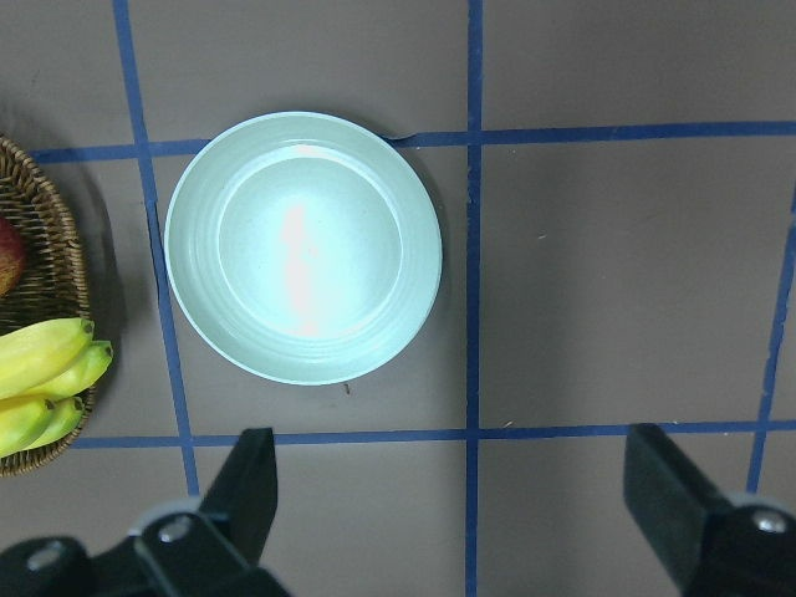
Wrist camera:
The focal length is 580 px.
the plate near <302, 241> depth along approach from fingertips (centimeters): 27.8
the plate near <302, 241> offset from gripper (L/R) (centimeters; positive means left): +9.5
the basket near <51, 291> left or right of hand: left
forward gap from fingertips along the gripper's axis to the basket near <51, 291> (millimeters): 272
